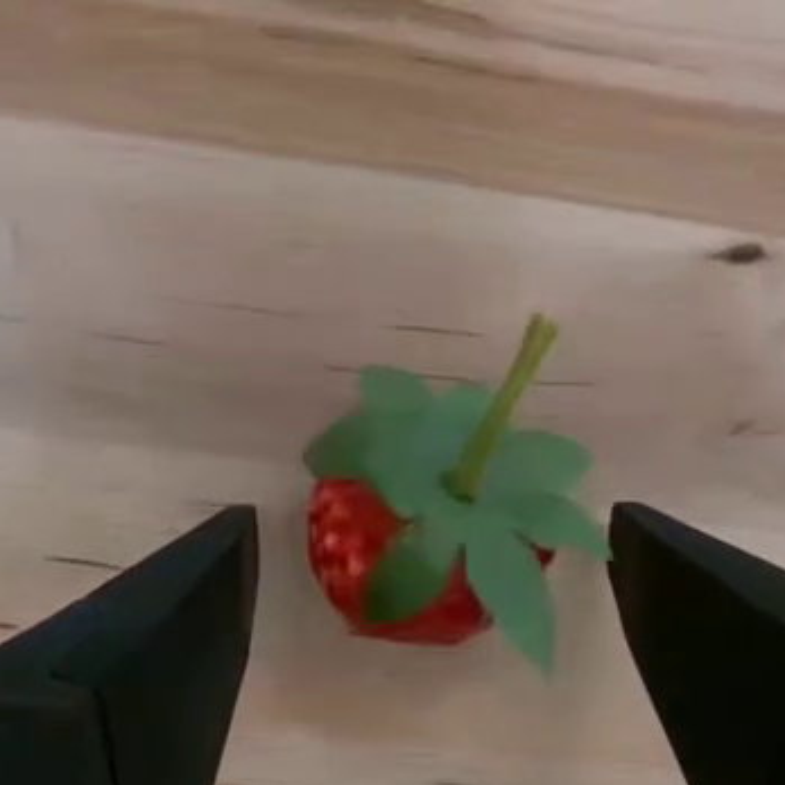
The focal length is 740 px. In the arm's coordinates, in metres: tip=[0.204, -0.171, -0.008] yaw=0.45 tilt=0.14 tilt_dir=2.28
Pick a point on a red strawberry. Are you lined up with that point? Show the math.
Red strawberry: pixel (356, 523)
Going straight down, the gripper lands at: (445, 532)
Error right in the image ≈ -0.013 m
Error up in the image ≈ 0.005 m
Image right, in the arm's axes = (cos(yaw), sin(yaw)) = (cos(0.45), sin(0.45)) = (0.900, 0.435)
Image up, in the arm's axes = (-sin(yaw), cos(yaw)) = (-0.435, 0.900)
Move = error right · image right + error up · image up = -0.013 · (0.900, 0.435) + 0.005 · (-0.435, 0.900) = (-0.014, -0.001) m
Goal = tip + move = (0.204, -0.171) + (-0.014, -0.001) = (0.190, -0.172) m
Length of the move = √((-0.014)² + (-0.001)²) = 0.014 m
Lined up (within 0.02 m)? 0.014 < 0.02, so yes
